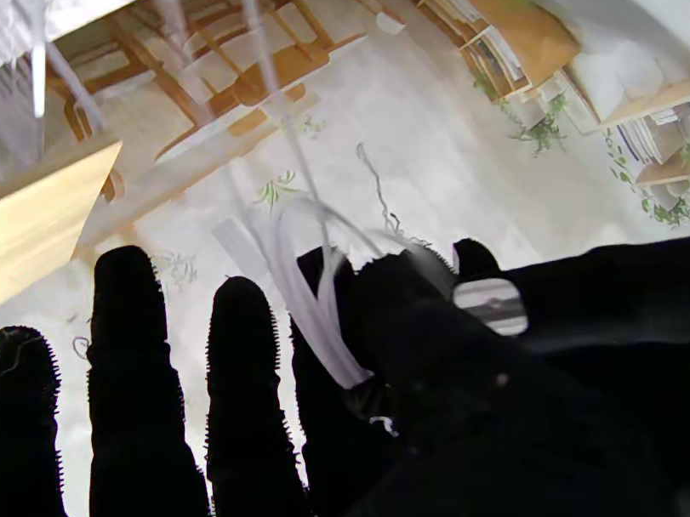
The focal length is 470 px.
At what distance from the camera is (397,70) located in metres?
0.81

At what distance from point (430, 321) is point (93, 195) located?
8.51 inches

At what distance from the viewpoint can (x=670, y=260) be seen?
0.440 ft

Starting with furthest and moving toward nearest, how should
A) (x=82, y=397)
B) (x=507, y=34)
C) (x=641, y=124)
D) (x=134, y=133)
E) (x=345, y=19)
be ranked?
(x=641, y=124) > (x=507, y=34) > (x=345, y=19) > (x=134, y=133) > (x=82, y=397)

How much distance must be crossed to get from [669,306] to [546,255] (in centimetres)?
74.7

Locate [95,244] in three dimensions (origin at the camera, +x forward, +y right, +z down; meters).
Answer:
(0.558, -0.323, -0.019)

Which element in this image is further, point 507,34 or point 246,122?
point 507,34

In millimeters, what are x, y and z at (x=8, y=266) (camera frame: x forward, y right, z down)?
(248, -201, 5)

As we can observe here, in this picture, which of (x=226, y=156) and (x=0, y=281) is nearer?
(x=0, y=281)

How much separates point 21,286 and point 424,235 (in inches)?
21.92

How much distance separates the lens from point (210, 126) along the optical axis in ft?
2.16

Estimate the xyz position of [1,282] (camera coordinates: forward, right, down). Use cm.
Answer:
(27.5, -22.9, 1.6)

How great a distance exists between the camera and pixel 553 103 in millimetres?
944

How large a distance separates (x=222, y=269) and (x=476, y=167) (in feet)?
1.51

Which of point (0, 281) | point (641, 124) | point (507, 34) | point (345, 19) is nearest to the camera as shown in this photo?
point (0, 281)

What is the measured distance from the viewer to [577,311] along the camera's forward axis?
132 millimetres

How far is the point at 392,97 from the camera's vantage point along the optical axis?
2.577 ft

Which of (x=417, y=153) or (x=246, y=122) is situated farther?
(x=417, y=153)

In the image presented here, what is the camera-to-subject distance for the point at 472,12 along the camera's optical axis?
917 mm

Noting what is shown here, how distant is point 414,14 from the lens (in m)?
0.87

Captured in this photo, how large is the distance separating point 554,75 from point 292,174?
22.88 inches

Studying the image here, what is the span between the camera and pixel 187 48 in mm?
675

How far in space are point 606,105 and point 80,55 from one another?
0.95 metres
